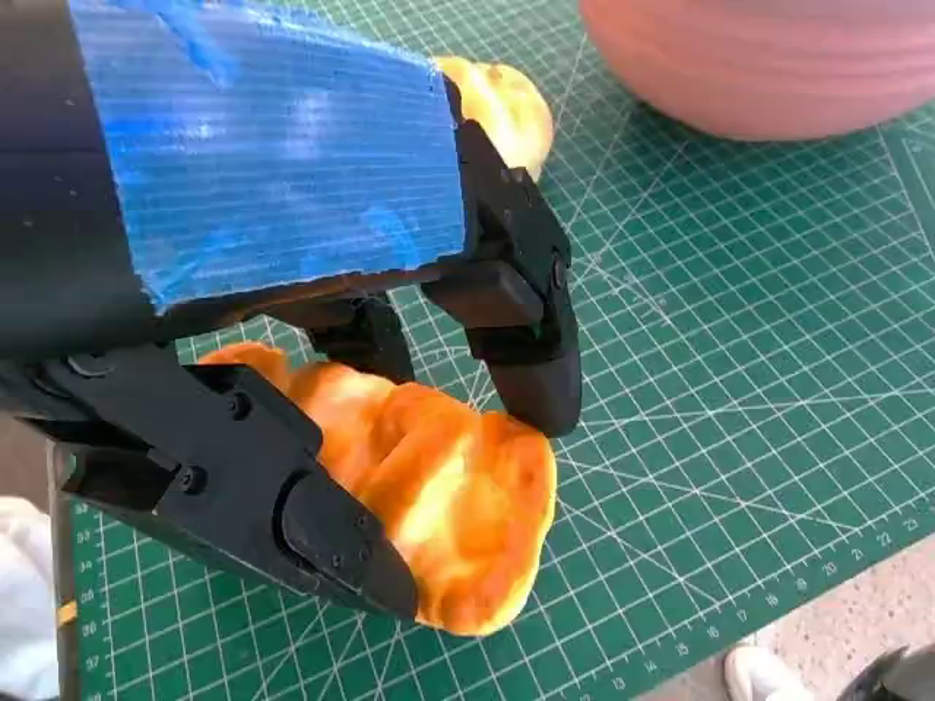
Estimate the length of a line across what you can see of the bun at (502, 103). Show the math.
Actual size ≈ 5.2 cm
Endpoints: (462, 57), (547, 155)
Apparent size = √((547 − 462)² + (155 − 57)²) = 130 px
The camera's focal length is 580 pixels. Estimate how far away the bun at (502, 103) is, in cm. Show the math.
Distance from the camera = focal length × actual size / apparent size = 580 × 5.2 / 130 = 23.2 cm
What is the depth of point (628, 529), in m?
0.169
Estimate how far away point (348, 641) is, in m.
0.159
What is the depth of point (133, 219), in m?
0.052
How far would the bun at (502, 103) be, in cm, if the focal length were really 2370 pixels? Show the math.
Distance from the camera = focal length × actual size / apparent size = 2370 × 5.2 / 130 = 94.8 cm
